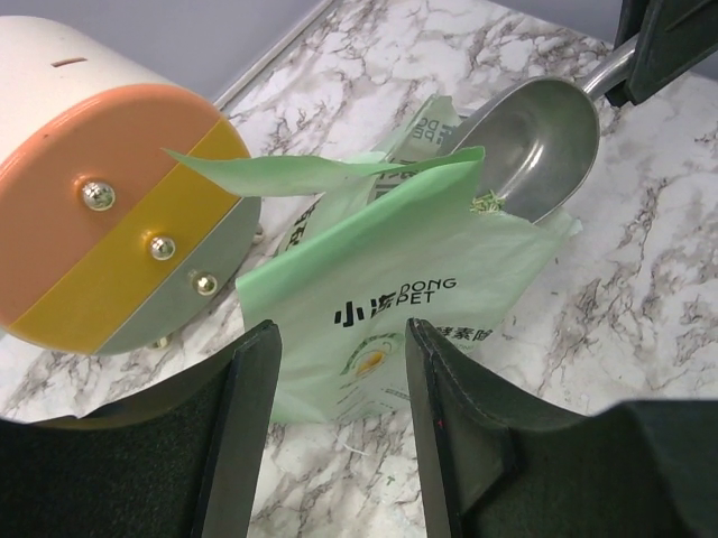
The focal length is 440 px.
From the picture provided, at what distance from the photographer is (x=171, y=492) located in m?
0.064

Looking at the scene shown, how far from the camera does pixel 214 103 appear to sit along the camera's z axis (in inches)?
23.58

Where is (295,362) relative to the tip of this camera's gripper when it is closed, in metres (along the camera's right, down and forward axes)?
(-0.026, 0.024, 0.066)

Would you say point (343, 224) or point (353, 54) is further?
point (353, 54)

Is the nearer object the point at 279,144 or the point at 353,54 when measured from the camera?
the point at 279,144

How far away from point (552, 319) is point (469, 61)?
35.5cm

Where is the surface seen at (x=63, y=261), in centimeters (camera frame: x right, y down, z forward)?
(-21.1, -0.9, 30.6)

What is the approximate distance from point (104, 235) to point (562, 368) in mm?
401

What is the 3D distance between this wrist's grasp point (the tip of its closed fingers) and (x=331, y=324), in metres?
0.060

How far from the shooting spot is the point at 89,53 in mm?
320

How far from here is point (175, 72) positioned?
0.543 m

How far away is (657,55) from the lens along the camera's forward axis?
0.230 m

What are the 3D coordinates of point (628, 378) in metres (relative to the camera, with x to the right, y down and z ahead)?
(0.241, 0.094, 0.395)

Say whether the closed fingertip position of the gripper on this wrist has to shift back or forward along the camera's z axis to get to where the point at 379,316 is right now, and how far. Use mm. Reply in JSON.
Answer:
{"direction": "forward", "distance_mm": 74}

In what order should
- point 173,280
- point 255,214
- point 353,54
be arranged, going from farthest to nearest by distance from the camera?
1. point 353,54
2. point 255,214
3. point 173,280

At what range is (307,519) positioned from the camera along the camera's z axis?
387mm

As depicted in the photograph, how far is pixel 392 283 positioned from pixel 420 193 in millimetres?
63

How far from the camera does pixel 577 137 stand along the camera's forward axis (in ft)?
0.836

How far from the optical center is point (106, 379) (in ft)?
1.531

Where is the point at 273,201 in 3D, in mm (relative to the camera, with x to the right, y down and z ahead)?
(-107, -88, 525)

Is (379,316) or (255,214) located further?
(255,214)

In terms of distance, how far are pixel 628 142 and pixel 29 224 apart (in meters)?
0.564

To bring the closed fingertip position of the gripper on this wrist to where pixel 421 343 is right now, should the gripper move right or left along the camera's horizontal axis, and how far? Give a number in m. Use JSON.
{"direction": "right", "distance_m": 0.023}

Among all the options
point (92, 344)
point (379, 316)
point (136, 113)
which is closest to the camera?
point (379, 316)

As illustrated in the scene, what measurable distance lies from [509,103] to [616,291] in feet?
0.903

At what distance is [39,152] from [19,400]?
1.138 ft

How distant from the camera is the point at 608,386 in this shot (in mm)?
395
